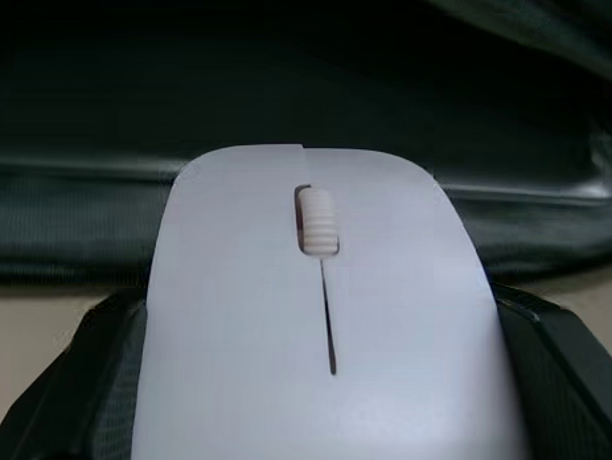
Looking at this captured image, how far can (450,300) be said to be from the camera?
8.6cm

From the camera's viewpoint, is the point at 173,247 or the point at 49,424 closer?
the point at 49,424

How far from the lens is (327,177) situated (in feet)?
0.340

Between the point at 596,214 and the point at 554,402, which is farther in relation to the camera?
the point at 596,214

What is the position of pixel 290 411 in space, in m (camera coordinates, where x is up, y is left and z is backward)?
(-0.025, 0.002, -0.070)

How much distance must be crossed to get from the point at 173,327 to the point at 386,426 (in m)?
0.034

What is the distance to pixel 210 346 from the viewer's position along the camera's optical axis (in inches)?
3.00

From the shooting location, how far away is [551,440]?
6.9 cm

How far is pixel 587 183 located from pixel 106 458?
0.618 ft

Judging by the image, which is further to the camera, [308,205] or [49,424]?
[308,205]

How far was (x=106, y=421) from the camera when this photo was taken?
0.061 m

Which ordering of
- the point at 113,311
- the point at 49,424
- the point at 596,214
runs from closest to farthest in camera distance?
the point at 49,424, the point at 113,311, the point at 596,214

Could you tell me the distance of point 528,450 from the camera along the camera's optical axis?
2.85 inches

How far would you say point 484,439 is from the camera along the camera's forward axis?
72 millimetres

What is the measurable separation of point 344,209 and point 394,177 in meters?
0.017

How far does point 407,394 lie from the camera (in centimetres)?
7.4

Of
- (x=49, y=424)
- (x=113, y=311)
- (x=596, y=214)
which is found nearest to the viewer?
(x=49, y=424)

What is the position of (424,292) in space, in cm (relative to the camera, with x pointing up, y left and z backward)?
(-1.0, -1.9, -8.6)

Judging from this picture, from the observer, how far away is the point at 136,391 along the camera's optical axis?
2.83 inches

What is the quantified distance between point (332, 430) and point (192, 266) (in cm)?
3.5

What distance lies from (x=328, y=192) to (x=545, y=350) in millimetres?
44

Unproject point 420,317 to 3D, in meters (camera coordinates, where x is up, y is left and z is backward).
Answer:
(-0.014, -0.018, -0.082)
